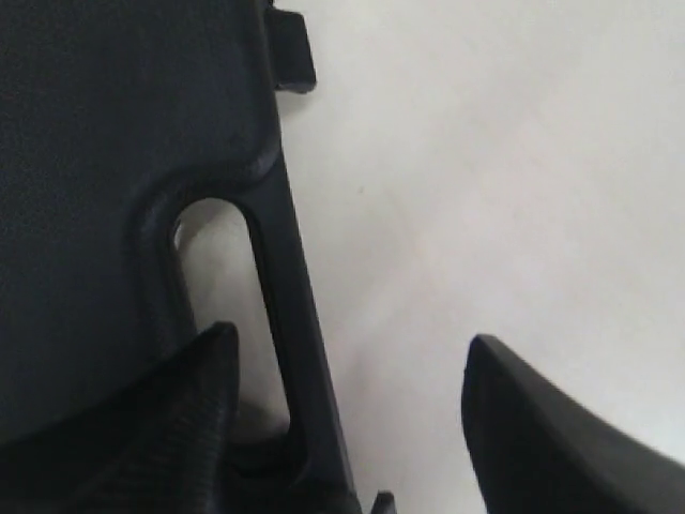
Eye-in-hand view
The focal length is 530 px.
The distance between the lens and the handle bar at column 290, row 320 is 15.4 centimetres.
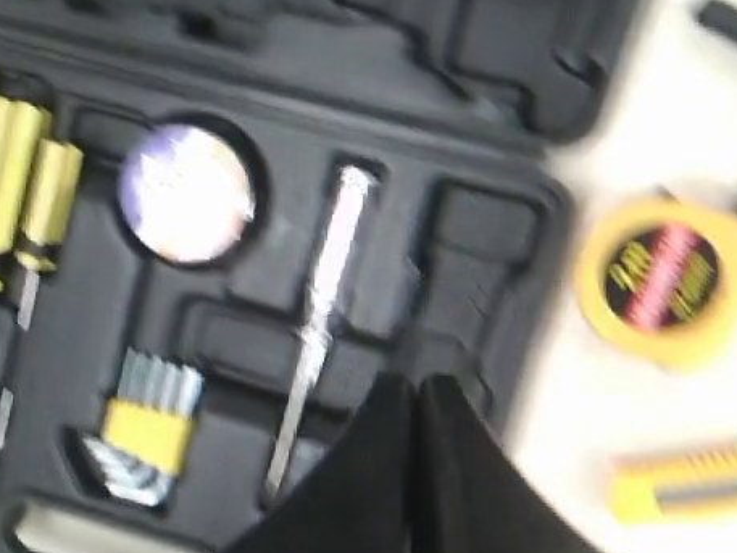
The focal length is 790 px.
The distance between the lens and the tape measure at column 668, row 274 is 27.5 centimetres.
